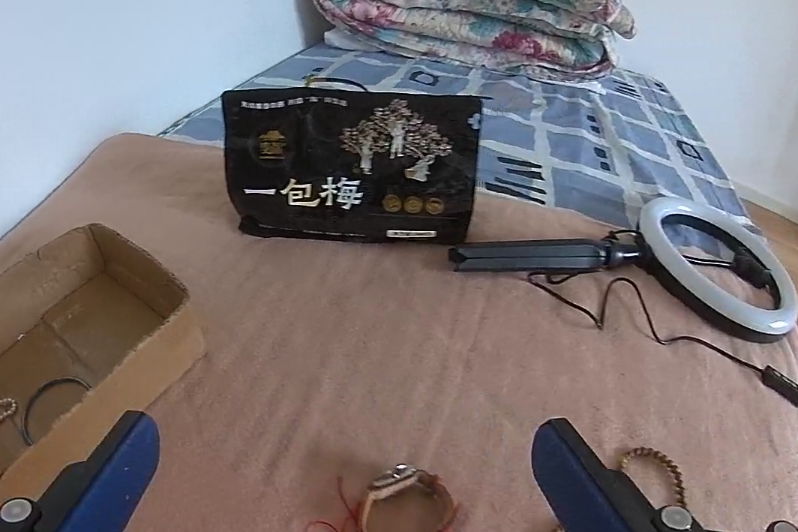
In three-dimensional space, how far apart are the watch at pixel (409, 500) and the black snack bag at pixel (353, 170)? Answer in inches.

Roughly 11.2 in.

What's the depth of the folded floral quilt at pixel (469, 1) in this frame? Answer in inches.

Roughly 33.9 in.

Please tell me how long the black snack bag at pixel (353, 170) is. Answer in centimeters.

Roughly 23.4 cm.

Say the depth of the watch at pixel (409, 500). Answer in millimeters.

Roughly 265 mm.

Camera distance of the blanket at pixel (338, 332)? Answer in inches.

Roughly 14.5 in.

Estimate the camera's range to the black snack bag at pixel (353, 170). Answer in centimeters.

Roughly 41.5 cm.

